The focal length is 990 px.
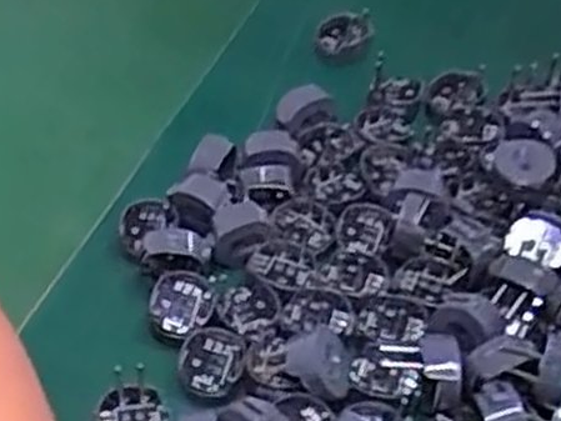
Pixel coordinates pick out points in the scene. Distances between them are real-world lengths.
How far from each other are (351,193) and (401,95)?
0.071 m

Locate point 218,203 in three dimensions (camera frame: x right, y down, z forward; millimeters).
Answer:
(-27, -3, 423)

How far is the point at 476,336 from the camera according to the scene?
0.378m

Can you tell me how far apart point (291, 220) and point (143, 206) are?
0.066 metres

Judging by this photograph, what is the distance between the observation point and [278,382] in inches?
14.48

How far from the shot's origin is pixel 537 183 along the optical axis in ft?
1.421

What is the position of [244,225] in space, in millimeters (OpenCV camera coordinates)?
(-15, 6, 415)

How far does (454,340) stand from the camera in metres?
0.379

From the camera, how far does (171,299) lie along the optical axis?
39.7cm

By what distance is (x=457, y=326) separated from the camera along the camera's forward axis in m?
0.383

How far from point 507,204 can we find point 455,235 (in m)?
0.034

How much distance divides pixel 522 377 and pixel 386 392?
1.92 inches

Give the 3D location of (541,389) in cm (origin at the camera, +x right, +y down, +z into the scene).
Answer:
(9.5, 6.6, 36.8)

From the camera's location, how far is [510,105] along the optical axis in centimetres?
48.3

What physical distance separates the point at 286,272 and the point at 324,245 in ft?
0.073

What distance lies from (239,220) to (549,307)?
0.419 ft

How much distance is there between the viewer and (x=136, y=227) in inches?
16.92

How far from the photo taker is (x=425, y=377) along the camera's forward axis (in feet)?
1.211
